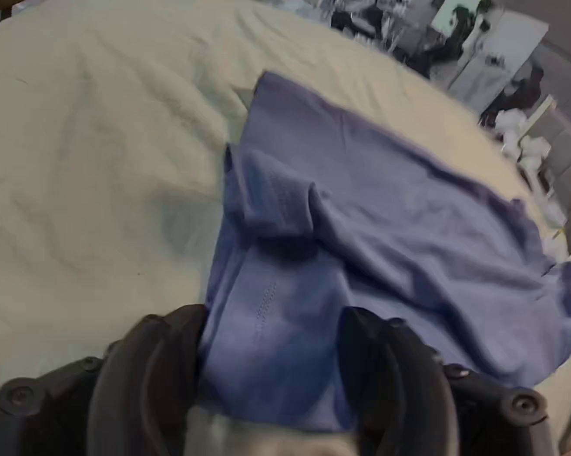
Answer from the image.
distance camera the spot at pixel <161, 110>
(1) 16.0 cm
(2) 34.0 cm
1

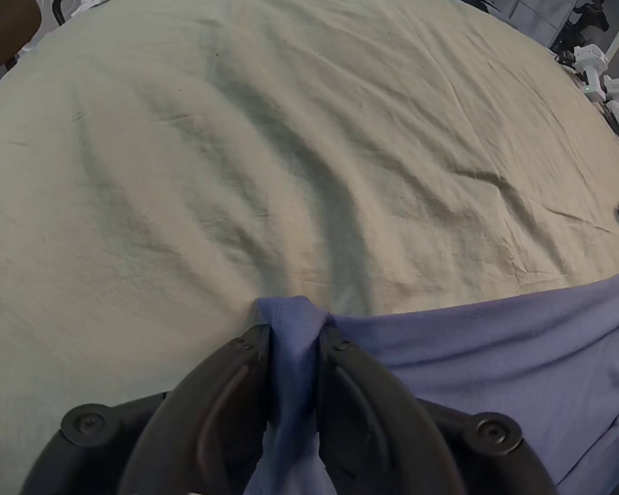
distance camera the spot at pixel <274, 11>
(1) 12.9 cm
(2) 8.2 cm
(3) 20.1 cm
3

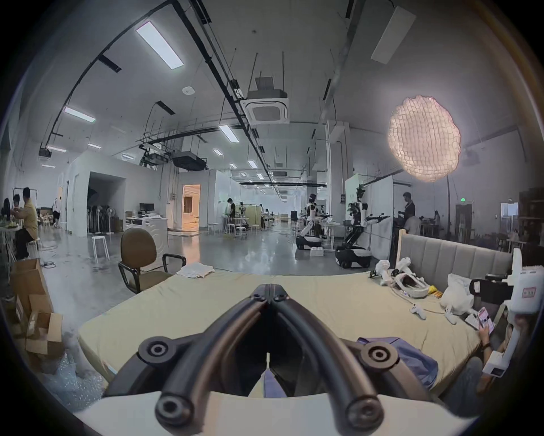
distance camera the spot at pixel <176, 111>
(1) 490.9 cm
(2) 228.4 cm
1

